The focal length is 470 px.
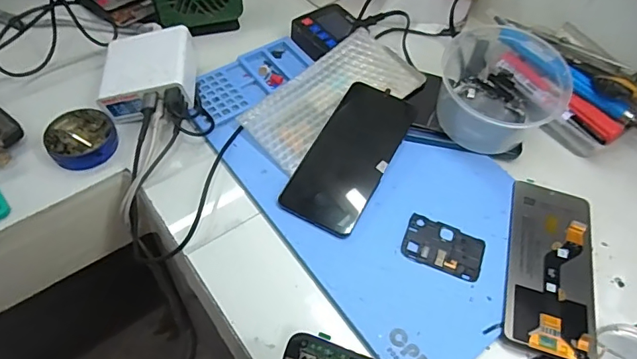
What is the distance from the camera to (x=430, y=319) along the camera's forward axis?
378 millimetres

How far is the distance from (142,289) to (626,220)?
101.1 centimetres

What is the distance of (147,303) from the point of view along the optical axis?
1.133 meters

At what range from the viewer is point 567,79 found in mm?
442

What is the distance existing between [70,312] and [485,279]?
997 mm

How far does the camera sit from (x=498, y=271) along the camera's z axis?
406mm

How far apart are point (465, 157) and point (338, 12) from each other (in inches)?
9.27

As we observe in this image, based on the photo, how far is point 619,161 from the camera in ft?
1.620

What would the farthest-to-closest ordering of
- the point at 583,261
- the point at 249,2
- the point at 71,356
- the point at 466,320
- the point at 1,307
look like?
the point at 71,356, the point at 249,2, the point at 1,307, the point at 583,261, the point at 466,320

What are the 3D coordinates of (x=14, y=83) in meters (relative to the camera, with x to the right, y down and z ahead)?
(-0.325, -0.103, 0.507)

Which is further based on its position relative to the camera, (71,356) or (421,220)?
(71,356)

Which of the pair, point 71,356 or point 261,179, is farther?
point 71,356

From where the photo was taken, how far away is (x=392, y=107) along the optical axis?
47.3 centimetres

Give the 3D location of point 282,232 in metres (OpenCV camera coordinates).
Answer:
(-0.031, 0.046, 0.412)

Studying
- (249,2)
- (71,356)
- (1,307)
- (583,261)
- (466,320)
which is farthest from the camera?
(71,356)

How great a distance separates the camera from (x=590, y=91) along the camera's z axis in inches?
19.35

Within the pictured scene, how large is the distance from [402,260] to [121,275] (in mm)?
904

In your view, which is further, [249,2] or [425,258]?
[249,2]

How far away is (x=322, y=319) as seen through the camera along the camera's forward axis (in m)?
0.409

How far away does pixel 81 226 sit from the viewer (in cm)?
45.9

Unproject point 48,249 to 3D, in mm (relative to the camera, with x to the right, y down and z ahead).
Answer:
(-258, 67, 453)

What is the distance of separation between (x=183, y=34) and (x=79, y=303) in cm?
83.7

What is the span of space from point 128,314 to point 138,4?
0.788 m
